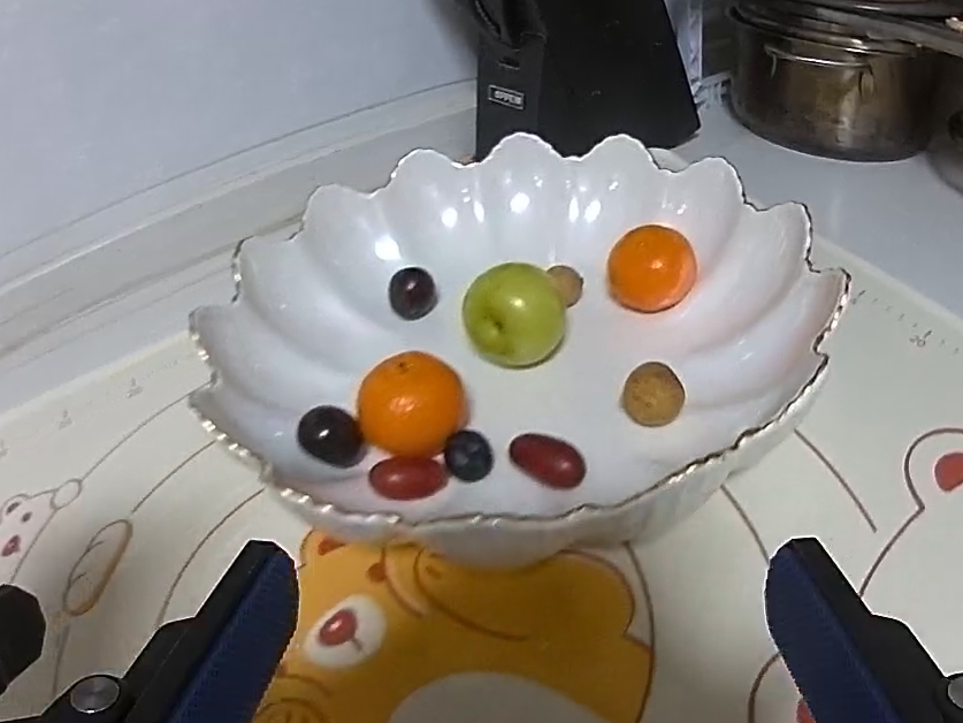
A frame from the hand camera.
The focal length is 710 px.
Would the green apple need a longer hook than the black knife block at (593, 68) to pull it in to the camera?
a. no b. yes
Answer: a
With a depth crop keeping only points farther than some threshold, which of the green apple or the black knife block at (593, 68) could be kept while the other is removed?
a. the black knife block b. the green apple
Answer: a
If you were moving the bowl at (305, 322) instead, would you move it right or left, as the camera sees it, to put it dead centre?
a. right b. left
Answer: a
